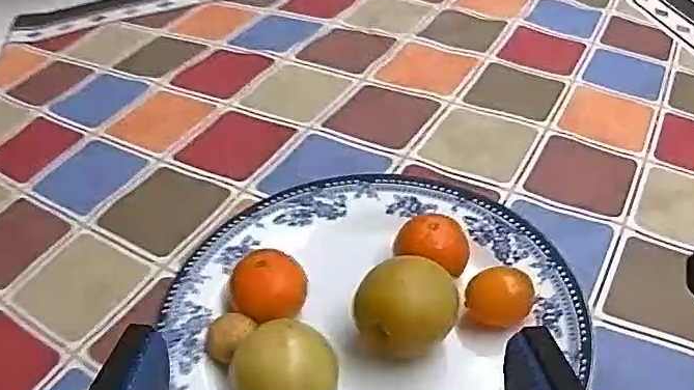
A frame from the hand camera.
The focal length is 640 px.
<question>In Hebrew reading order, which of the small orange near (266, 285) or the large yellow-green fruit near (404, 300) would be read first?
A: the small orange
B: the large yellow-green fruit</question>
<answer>B: the large yellow-green fruit</answer>
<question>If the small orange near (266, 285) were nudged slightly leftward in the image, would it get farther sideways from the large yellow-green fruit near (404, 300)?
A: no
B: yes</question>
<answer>B: yes</answer>
